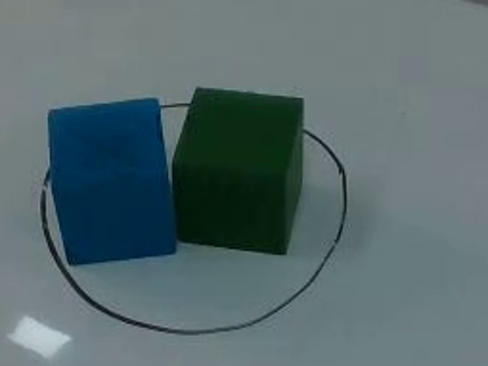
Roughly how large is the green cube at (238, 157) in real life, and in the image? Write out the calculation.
True size ~ 6.7 cm
Opposite edges: (229, 246), (246, 92)
Apparent size = sqrt((246 - 229)**2 + (246 - 92)**2) = 155 px
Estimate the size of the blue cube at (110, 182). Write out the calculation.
True size ~ 6.8 cm
Opposite edges: (100, 103), (120, 259)
Apparent size = sqrt((120 - 100)**2 + (259 - 103)**2) = 157 px
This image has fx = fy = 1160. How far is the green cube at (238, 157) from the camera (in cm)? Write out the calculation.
Depth = focal length * true size / apparent size = 1160 * 6.7 / 155 = 50.1 cm
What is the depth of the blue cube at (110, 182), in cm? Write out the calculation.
Depth = focal length * true size / apparent size = 1160 * 6.8 / 157 = 50.2 cm
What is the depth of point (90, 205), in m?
0.485
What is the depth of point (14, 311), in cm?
50.2
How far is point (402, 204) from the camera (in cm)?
53.3
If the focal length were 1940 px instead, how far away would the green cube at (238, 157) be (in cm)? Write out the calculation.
Depth = focal length * true size / apparent size = 1940 * 6.7 / 155 = 83.9 cm
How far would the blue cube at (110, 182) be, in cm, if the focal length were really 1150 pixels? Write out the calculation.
Depth = focal length * true size / apparent size = 1150 * 6.8 / 157 = 49.8 cm
